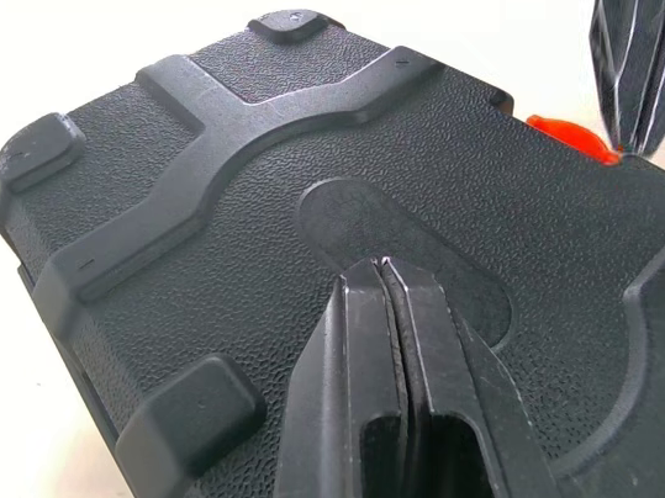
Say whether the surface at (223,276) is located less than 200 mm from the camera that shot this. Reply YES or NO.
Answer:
YES
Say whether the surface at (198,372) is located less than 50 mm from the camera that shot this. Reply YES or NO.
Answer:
NO
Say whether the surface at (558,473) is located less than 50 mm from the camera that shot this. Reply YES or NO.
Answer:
NO
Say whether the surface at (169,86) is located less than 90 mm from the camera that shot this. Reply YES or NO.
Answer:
NO
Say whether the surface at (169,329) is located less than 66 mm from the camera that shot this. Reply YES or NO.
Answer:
NO
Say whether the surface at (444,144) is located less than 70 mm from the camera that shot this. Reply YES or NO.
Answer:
NO
